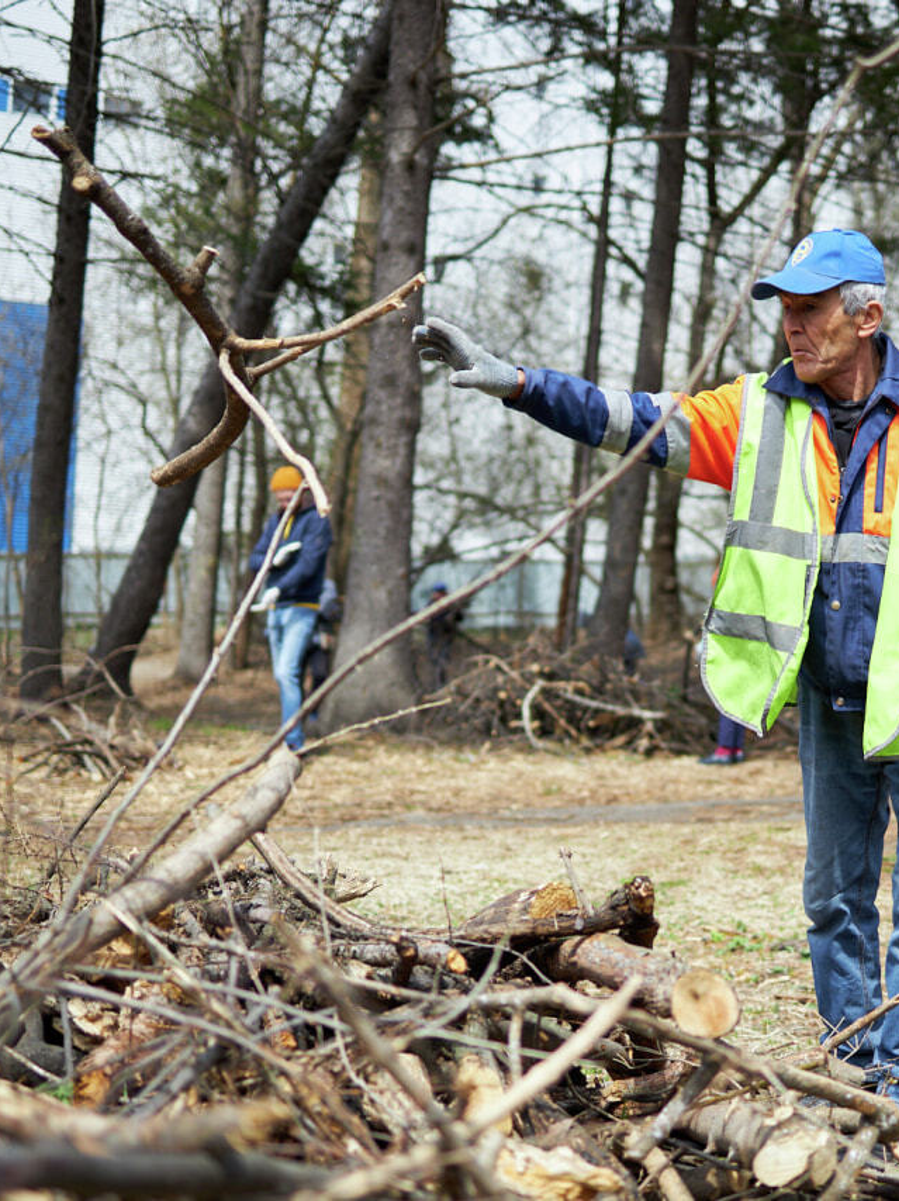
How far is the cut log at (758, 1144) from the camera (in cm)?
243.9
